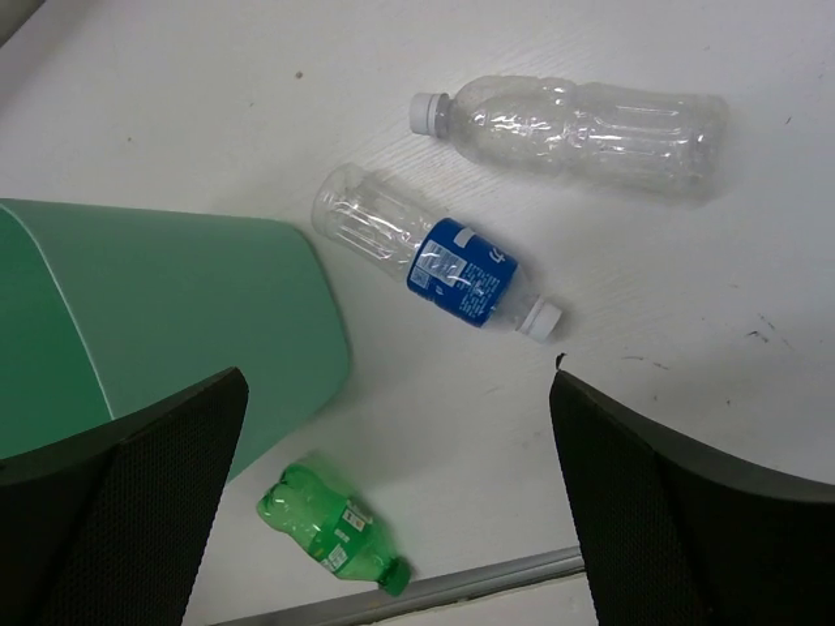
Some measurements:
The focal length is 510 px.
1. Which side of the green plastic bottle seen at [311, 505] is its far side from the gripper, right or left, as the camera sees it?
left
2. To line up the gripper with the green plastic bottle seen at [311, 505], which way, left or right, should the green plastic bottle seen at [311, 505] be moved in the camera's view?
right
